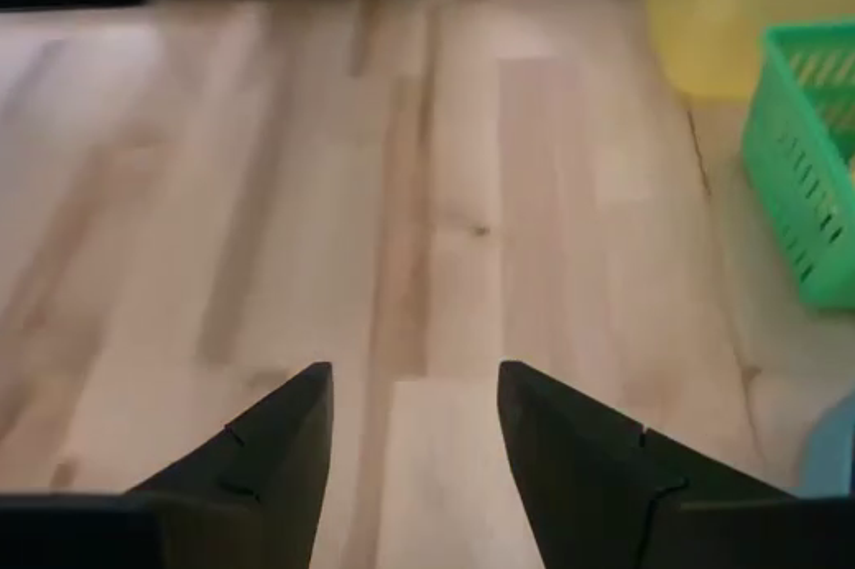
How should I move — left/right, up/down — so the gripper aims at the green tray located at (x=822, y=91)? 7.3 inches right and 2.3 inches up, then it's aligned.
Ignoring left-right and up-down, how far ahead of the fingers along the gripper's axis is the green tray? 5.8 inches in the pointing direction.
